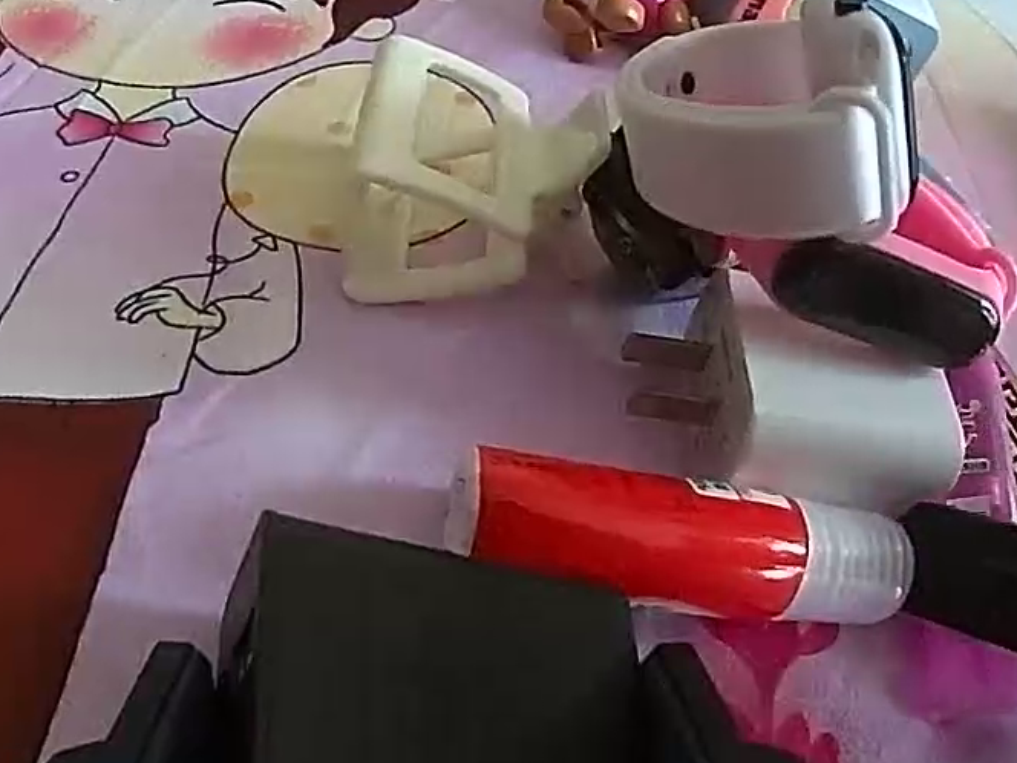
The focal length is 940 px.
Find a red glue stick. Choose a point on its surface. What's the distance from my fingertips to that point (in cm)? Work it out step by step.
Where the fingertips would meet: pixel (413, 671), depth ≈ 13.1 cm
Red glue stick: pixel (679, 543), depth ≈ 12.8 cm
Ahead = object depth − fingertip depth = 12.8 − 13.1 = -0.3 cm
Right of the fingertips ≈ 3.7 cm
Down from the fingertips ≈ -1.8 cm
Distance = √(ahead² + right² + down²) = √((-0.3)² + 3.7² + (-1.8)²) = 4.1 cm
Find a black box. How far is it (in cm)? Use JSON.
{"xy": [423, 722], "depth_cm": 10.1}
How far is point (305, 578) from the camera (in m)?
0.107
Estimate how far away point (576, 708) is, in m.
0.109
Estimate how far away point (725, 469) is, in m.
0.147
